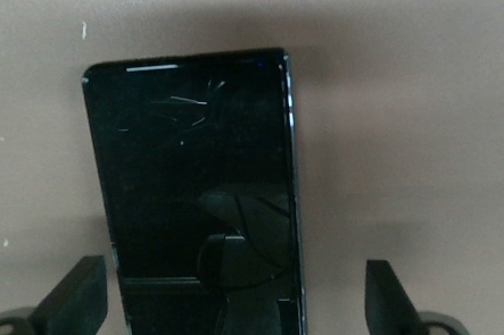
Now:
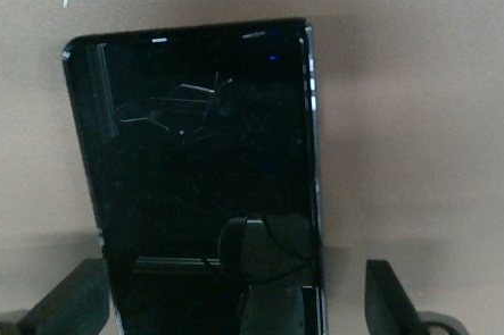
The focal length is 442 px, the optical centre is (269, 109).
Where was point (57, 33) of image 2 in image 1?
[76, 60]
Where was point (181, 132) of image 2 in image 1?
[181, 142]
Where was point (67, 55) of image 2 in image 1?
[86, 80]
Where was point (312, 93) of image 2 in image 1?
[289, 110]
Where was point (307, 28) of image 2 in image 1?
[285, 57]
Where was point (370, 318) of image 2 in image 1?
on the gripper
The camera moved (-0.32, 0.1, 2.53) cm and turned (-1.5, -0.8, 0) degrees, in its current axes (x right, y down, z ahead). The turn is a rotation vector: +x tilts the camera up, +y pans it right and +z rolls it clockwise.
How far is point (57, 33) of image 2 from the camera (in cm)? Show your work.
In image 1: (76, 60)
Lens distortion: small
Without the rotation = (76, 60) rotated by (1.5, 0.8, 0) degrees = (83, 49)
Disparity in x = 83 − 57 = 26 px
Pixels from centre = 83 − 269 = -186 px
Depth = (focal length × move right − pixels from centre × move ahead) / disparity = (442 × (-0.32) − (-186) × 2.53) / 26 = (-141.44 − (-470.58)) / 26 = 329.14 / 26 = 12.7 cm
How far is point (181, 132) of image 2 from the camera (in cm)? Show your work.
In image 1: (181, 142)
Lens distortion: small
Without the rotation = (181, 142) rotated by (1.5, 0.8, 0) degrees = (188, 130)
Disparity in x = 188 − 181 = 7 px, too small to triangulate
Depth by eye ≈ 12.3 cm
